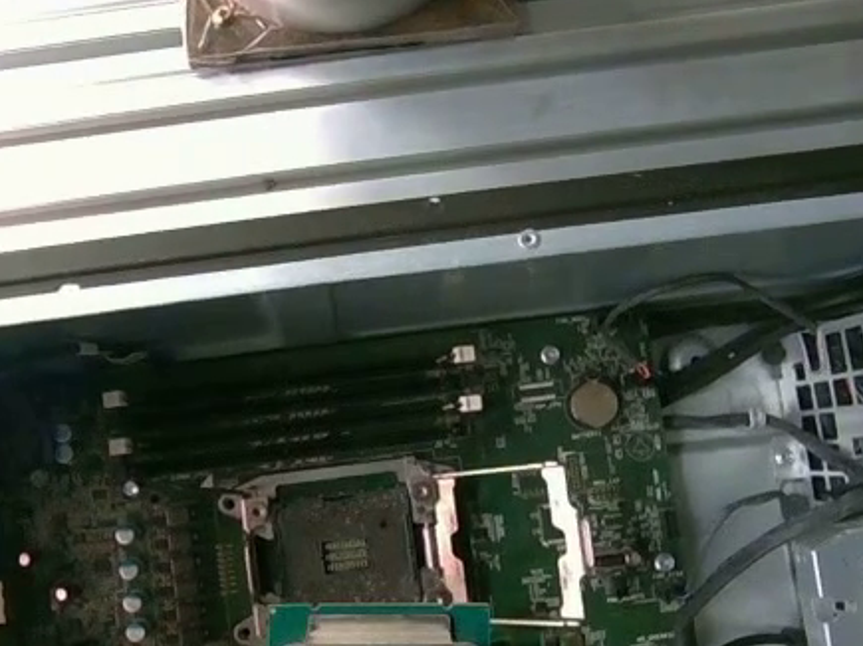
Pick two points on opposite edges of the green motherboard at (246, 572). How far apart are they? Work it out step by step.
Real size ~ 28.3 cm
Edge pixels: (4, 588), (677, 544)
Size in the image = sqrt((677 - 4)**2 + (588 - 544)**2) = 674 px
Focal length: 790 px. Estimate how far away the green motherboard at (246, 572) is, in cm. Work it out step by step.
Depth = focal length * real size / size in the image = 790 * 28.3 / 674 = 33.2 cm
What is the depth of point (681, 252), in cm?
25.4
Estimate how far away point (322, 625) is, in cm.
16.5
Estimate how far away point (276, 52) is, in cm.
37.2
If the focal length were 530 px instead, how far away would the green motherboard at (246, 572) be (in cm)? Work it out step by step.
Depth = focal length * real size / size in the image = 530 * 28.3 / 674 = 22.3 cm
